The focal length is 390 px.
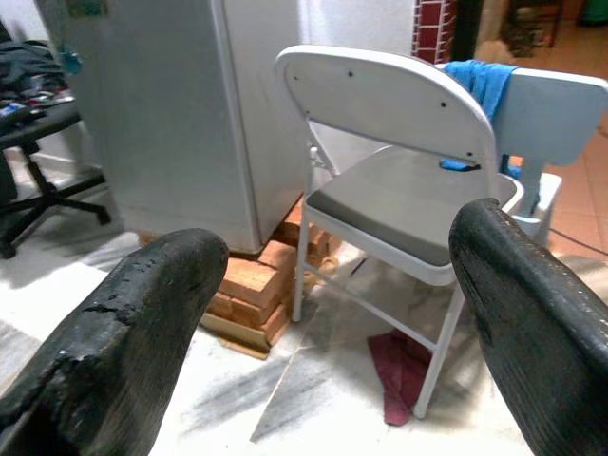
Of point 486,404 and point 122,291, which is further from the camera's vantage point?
point 486,404

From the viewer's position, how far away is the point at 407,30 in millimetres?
912

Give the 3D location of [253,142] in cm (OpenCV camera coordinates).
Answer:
(-11.5, -19.0, 88.5)

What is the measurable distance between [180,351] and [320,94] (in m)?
0.641

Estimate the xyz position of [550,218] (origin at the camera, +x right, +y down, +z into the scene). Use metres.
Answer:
(0.698, -0.019, 1.078)

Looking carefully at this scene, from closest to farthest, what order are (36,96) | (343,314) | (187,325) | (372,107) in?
(187,325) < (372,107) < (343,314) < (36,96)

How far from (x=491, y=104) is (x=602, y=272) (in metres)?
0.723

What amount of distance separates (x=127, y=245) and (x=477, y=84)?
4.158 ft

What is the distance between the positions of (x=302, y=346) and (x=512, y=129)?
2.328 feet

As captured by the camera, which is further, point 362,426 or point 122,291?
point 362,426

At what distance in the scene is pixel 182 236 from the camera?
0.287ft

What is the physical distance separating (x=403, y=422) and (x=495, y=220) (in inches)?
33.83

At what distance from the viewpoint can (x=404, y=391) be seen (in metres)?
0.865

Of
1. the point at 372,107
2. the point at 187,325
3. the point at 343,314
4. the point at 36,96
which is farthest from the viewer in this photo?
the point at 36,96

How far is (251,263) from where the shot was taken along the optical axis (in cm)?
99.8

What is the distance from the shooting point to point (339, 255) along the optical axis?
126.8 centimetres

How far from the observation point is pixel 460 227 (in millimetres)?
95

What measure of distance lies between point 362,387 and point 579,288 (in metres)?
0.909

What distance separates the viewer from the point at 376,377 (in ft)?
2.968

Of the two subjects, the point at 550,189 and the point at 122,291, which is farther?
the point at 550,189

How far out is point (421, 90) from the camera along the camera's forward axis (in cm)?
49.2

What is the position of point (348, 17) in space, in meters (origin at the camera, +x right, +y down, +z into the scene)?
(0.114, -0.524, 0.963)

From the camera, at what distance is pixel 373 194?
0.830m
